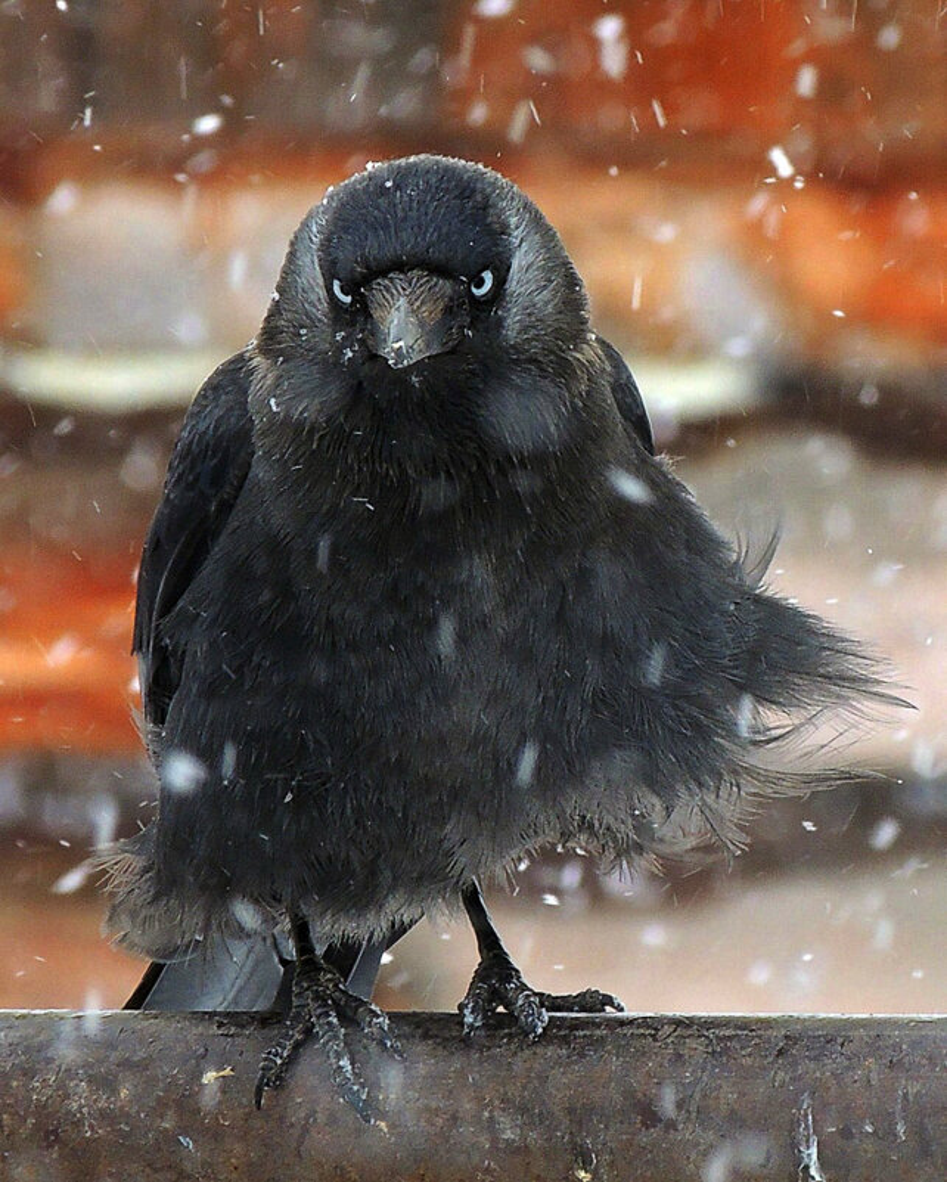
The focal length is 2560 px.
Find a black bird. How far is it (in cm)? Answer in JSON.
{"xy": [434, 614], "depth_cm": 57.9}
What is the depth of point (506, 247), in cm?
57.3
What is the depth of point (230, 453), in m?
0.629
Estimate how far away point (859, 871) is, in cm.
78.0
